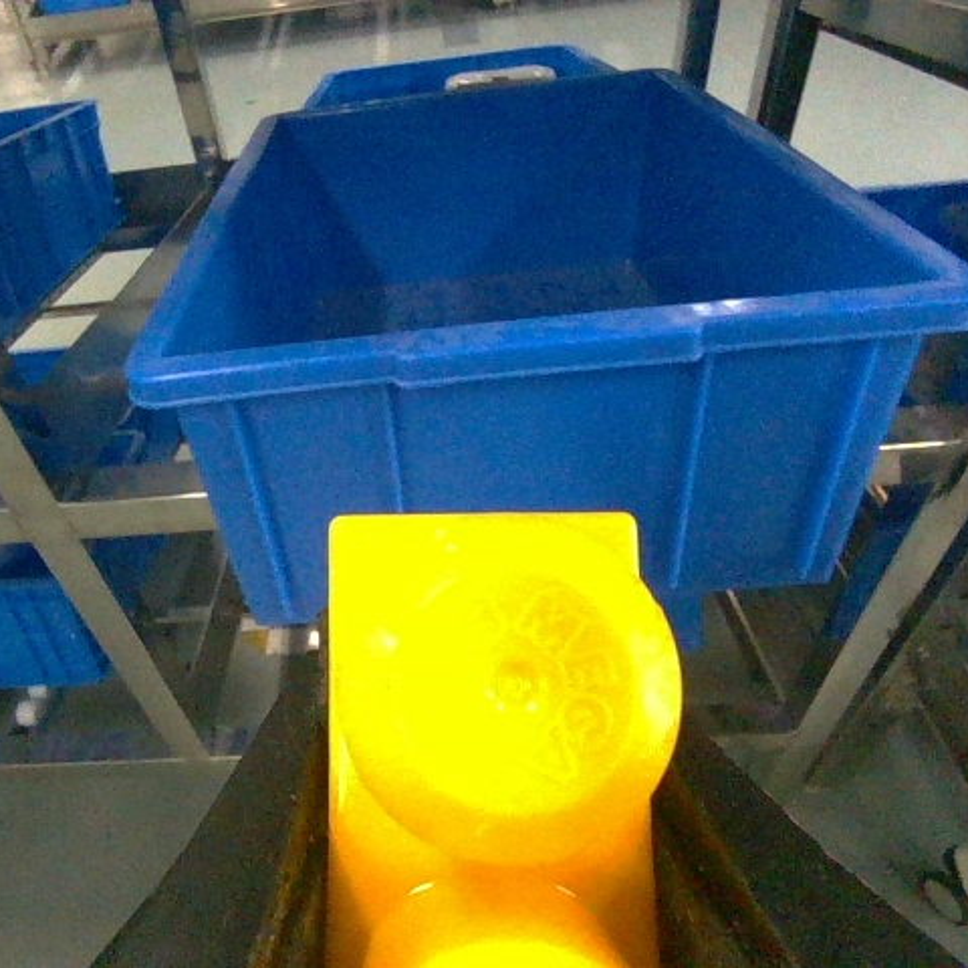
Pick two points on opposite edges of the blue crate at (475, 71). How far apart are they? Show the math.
Real size ~ 33.5 cm
Edges: (315, 92), (591, 57)
Size in pixels = sqrt((591 - 315)**2 + (92 - 57)**2) = 278 px
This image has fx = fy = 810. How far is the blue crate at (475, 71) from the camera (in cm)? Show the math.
Distance = focal length * real size / size in pixels = 810 * 33.5 / 278 = 97.6 cm
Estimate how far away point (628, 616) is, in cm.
6.9
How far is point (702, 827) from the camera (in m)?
0.065
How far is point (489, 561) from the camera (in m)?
0.074
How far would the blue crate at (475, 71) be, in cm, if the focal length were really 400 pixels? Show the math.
Distance = focal length * real size / size in pixels = 400 * 33.5 / 278 = 48.2 cm
